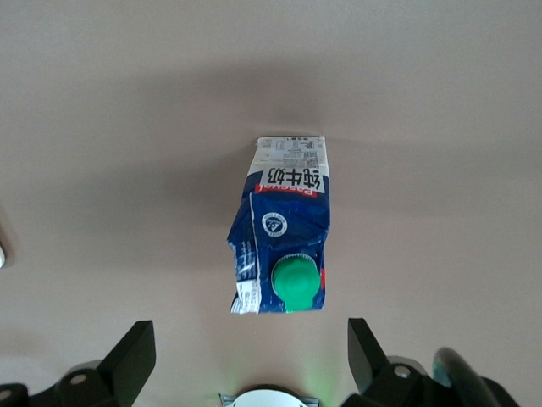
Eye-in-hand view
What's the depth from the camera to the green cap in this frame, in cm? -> 21.2 cm
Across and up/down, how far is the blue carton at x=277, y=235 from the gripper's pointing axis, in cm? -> 1.4 cm to the right / 3.4 cm up
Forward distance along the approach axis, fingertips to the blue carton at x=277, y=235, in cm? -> 5.5 cm
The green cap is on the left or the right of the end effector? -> right
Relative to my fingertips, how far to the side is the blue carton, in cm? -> 1.4 cm to the right
